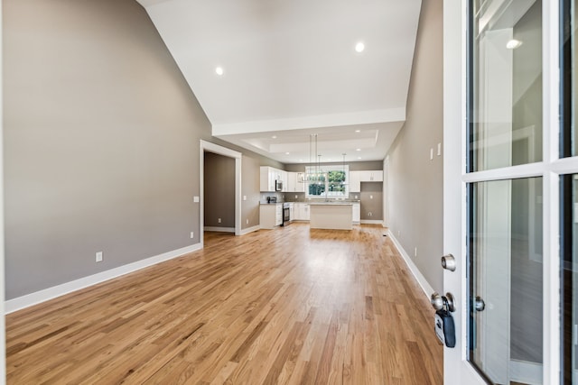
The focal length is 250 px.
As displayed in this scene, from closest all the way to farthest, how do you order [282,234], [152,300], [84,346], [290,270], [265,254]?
[84,346] → [152,300] → [290,270] → [265,254] → [282,234]

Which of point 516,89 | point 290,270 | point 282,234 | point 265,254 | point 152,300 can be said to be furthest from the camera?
point 282,234

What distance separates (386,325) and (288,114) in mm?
3990

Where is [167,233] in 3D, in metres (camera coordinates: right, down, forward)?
(-2.13, 0.73, 4.41)

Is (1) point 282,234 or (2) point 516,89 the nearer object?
(2) point 516,89

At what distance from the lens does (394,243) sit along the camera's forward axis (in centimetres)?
574

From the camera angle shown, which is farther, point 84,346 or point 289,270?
point 289,270

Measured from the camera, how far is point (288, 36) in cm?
380

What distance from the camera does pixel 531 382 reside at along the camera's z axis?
58 centimetres

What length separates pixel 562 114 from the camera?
1.57 feet

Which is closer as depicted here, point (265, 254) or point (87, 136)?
point (87, 136)

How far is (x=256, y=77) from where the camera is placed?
4.44 meters

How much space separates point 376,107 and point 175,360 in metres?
4.52

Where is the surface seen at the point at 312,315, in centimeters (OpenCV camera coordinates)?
(23, 117, 240)

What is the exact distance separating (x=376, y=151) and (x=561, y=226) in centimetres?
775

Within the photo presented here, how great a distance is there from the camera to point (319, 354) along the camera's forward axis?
1.82 metres

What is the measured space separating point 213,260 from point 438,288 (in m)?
3.39

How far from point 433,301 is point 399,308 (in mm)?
2038

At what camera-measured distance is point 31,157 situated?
264 cm

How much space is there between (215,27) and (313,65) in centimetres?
163

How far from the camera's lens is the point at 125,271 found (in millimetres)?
3623

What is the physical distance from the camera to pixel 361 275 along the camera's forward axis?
11.6ft

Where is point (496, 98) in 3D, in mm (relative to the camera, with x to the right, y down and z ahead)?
(598, -271, 726)
